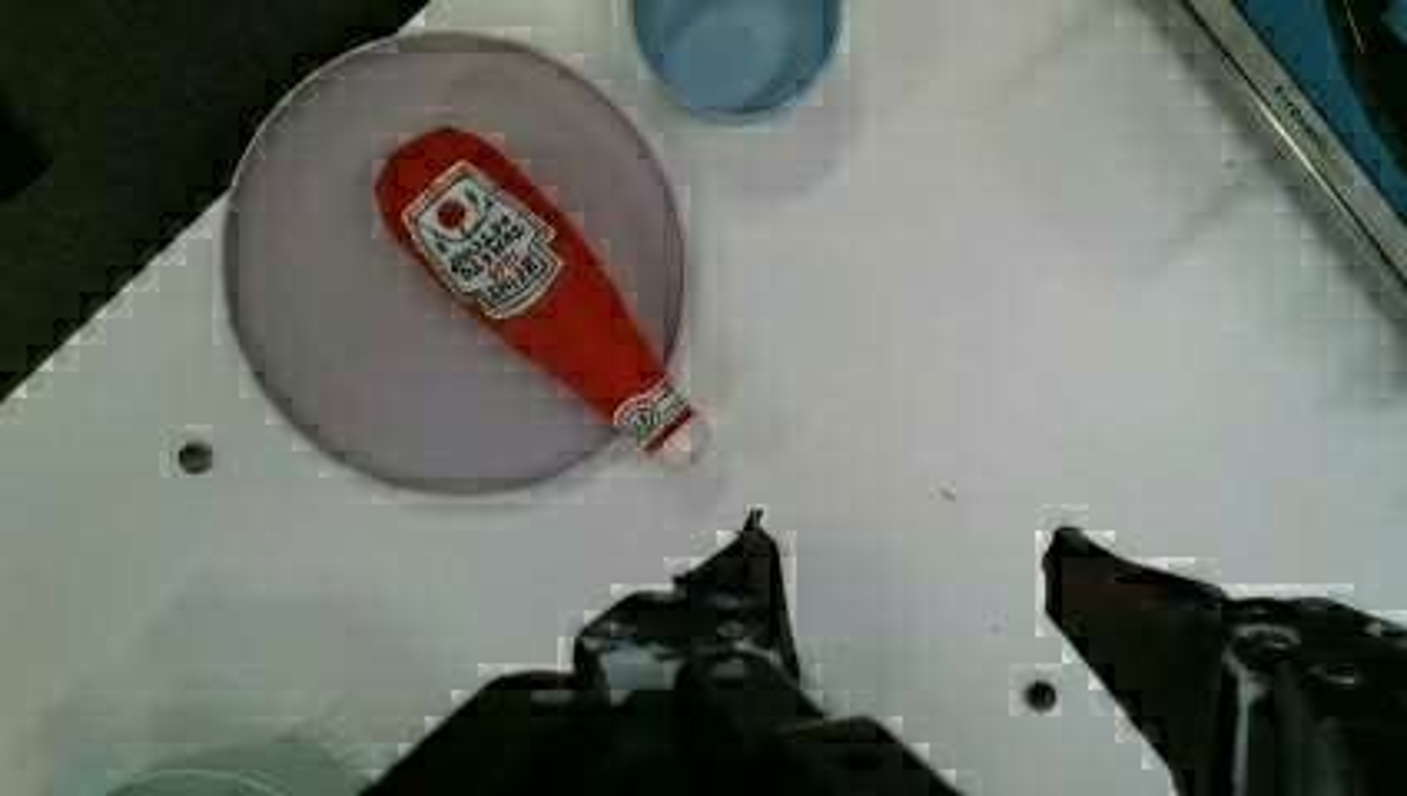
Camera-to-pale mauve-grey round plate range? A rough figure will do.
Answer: ~524 mm.
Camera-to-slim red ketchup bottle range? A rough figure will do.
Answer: ~509 mm.
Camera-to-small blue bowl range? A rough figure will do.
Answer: ~546 mm.
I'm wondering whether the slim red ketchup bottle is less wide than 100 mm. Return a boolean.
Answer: True
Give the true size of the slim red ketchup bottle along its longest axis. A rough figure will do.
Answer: ~214 mm.
